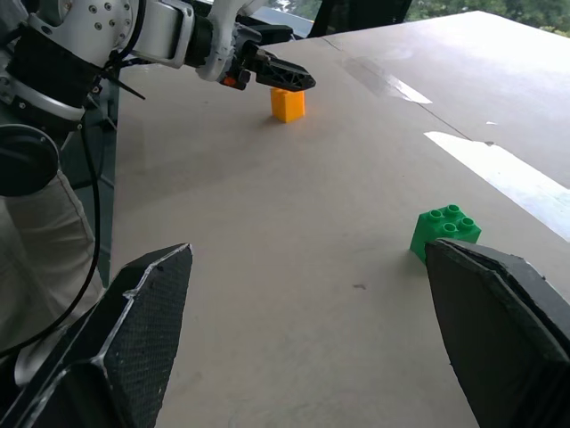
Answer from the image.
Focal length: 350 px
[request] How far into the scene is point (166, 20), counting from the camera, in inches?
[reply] Roughly 12.8 in.
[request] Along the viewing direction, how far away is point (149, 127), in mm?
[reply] 461 mm from the camera.
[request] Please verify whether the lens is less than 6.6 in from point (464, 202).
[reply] No.
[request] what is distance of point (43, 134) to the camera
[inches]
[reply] It's roughly 11.7 in from the lens.
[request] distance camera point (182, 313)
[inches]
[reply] Roughly 3.6 in from the viewpoint.
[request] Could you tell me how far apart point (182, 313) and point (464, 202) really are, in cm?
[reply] 29.6 cm
